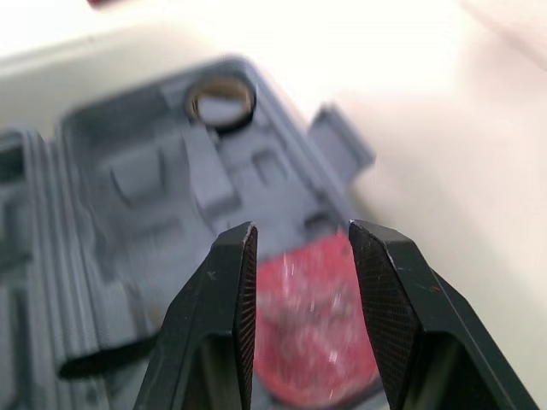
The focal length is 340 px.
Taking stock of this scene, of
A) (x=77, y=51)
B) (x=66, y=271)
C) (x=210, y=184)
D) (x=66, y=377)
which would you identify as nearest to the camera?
(x=66, y=377)

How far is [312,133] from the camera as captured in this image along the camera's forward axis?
168 mm

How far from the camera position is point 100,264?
0.495 feet

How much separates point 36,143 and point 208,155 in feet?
0.308

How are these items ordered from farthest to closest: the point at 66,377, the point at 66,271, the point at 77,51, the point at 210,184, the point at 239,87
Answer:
the point at 77,51 > the point at 239,87 > the point at 210,184 > the point at 66,271 > the point at 66,377

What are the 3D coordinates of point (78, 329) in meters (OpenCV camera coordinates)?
(-0.077, 0.049, 0.131)

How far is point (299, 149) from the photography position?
0.571ft

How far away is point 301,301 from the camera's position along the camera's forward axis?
126 millimetres

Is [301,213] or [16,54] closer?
[301,213]

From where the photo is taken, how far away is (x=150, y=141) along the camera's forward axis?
19.3 cm

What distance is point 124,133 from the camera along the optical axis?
19.7cm

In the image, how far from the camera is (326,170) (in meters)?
0.158

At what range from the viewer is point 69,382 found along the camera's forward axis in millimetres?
121

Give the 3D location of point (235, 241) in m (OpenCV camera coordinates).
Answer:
(-0.009, 0.008, 0.078)

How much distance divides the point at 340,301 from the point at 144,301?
82 millimetres

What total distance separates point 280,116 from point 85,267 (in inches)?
4.86

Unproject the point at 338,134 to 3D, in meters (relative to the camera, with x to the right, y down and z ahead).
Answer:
(0.031, -0.034, 0.160)

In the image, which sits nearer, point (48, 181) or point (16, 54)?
point (48, 181)

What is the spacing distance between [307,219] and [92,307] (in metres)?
0.100

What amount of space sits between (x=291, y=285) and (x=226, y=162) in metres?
0.082

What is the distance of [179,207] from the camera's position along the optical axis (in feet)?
0.557

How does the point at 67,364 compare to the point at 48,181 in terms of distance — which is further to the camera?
the point at 48,181
